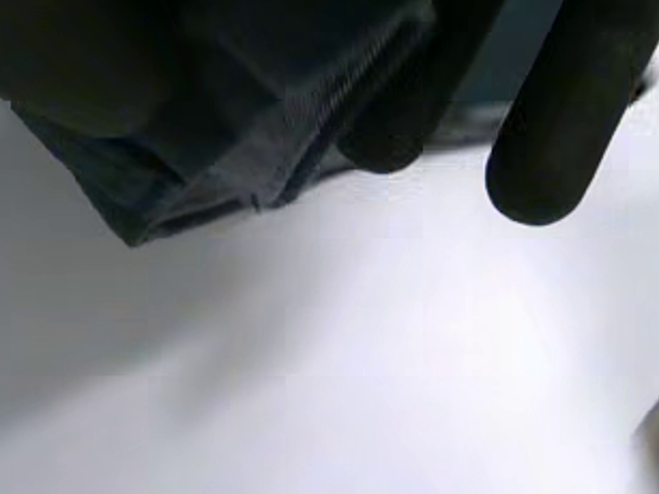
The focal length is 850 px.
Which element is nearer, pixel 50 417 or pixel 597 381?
pixel 50 417

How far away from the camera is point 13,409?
17.5 centimetres

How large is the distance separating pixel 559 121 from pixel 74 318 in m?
0.116

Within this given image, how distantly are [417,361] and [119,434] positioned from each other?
106 millimetres

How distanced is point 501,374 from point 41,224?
0.541 ft

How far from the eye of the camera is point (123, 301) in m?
0.202

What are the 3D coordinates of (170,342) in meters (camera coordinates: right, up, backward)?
(-0.039, -0.023, -0.207)

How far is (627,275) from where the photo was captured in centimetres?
37.8

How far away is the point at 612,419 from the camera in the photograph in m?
0.327

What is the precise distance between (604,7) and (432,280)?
16.2cm

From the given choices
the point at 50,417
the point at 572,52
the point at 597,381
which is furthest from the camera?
the point at 597,381

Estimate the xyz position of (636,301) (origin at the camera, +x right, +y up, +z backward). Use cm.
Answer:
(13.2, -2.3, -37.4)

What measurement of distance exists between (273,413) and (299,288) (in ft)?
0.125

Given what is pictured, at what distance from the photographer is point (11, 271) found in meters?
0.185

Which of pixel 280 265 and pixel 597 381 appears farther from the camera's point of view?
pixel 597 381

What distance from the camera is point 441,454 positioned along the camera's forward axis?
0.258 m

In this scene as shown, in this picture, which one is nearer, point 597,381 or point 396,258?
point 396,258

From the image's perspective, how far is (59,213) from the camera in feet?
0.649

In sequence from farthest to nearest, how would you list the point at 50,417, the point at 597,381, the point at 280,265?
the point at 597,381
the point at 280,265
the point at 50,417

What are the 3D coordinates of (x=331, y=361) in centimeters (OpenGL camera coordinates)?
(0.0, -3.2, -24.1)

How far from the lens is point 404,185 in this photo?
29.3cm

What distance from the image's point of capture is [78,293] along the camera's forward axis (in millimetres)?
194

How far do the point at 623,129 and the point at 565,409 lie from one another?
18.0 cm
